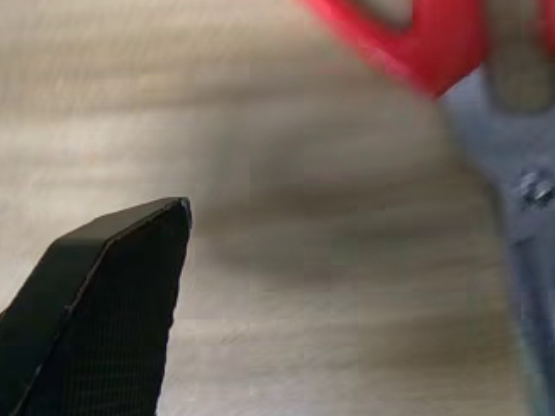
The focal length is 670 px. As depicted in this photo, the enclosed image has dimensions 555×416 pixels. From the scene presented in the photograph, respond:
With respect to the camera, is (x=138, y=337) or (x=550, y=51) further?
(x=550, y=51)

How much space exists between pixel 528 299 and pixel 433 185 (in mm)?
25

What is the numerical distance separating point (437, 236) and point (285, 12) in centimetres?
4.8

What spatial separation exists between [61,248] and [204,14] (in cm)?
5.8

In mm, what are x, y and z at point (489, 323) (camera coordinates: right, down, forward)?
(36, 20, 112)

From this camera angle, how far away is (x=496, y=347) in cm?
11.2

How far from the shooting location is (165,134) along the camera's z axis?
122 millimetres

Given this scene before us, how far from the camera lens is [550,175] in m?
0.107

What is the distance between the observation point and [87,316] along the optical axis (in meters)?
0.073

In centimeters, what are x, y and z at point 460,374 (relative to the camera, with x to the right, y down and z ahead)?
(3.1, 2.8, 11.3)

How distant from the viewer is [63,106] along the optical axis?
125mm

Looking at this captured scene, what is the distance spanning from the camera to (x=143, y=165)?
0.403ft

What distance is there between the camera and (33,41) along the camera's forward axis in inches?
4.96

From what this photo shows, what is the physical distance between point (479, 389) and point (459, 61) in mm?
56

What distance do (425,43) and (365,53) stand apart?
0.010 m

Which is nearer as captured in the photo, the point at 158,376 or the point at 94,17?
the point at 158,376

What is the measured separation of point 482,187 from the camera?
11.3 cm

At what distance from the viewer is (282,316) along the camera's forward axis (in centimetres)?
11.8

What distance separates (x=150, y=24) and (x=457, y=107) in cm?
5.7

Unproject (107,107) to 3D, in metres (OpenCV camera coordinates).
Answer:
(-0.030, -0.018, 0.124)

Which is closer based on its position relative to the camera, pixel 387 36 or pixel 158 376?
pixel 158 376
